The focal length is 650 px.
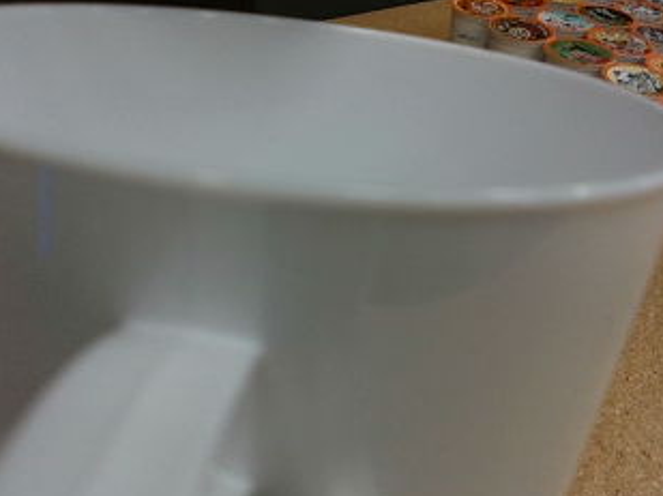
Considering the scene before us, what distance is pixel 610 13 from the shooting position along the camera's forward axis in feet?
1.777

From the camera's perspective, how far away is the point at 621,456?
0.252 metres

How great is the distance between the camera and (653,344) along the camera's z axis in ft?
0.993

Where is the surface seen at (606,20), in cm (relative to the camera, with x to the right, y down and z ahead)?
(22.1, -18.3, 52.8)

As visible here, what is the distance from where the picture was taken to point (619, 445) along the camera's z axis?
25.6 cm

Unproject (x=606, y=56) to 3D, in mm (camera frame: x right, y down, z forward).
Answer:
(195, -136, 466)

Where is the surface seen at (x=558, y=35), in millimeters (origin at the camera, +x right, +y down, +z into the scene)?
(169, -158, 490)

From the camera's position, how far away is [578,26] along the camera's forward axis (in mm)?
509

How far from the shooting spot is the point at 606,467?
9.74 inches

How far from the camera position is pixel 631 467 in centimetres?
24.9

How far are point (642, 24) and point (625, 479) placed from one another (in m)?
0.416

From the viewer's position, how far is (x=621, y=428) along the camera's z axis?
0.263 metres

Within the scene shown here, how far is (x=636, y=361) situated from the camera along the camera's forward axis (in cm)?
29.3

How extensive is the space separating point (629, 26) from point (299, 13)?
269mm

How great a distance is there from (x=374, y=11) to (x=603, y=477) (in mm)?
487
